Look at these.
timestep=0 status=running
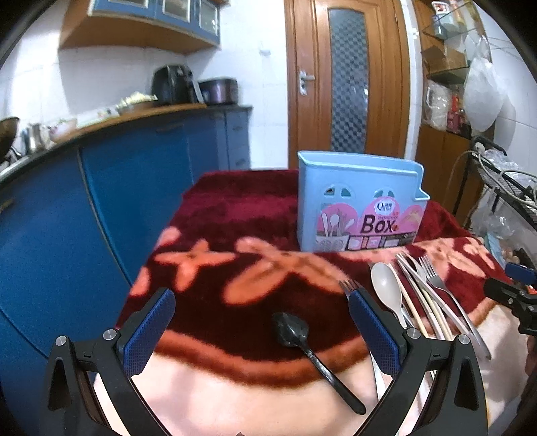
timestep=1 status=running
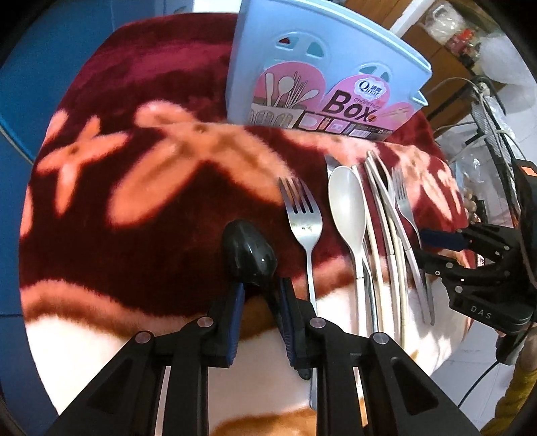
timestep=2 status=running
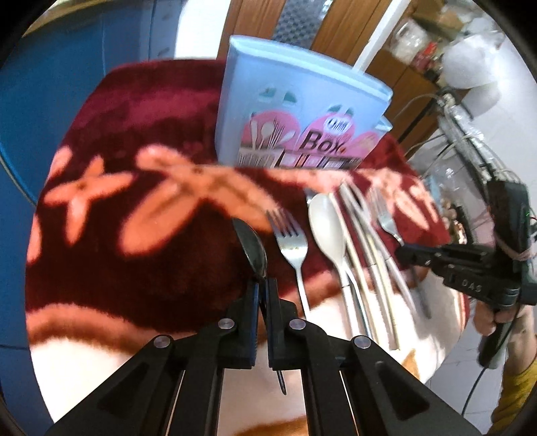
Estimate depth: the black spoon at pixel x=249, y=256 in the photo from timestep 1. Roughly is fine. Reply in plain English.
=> Along the camera's viewing axis, the black spoon at pixel x=249, y=256 in the photo from timestep 1 is 11 cm out.
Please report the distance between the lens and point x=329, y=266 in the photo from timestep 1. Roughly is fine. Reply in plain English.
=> Point x=329, y=266 in the photo from timestep 1 is at a depth of 14 cm.
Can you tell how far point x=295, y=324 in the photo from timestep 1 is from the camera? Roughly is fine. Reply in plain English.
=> The range from the camera to point x=295, y=324 in the photo from timestep 1 is 8 cm.
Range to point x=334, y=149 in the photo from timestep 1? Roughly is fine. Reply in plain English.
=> Point x=334, y=149 in the photo from timestep 1 lies at roughly 17 cm from the camera.
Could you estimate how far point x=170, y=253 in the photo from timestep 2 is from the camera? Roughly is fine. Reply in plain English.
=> Along the camera's viewing axis, point x=170, y=253 in the photo from timestep 2 is 13 cm out.
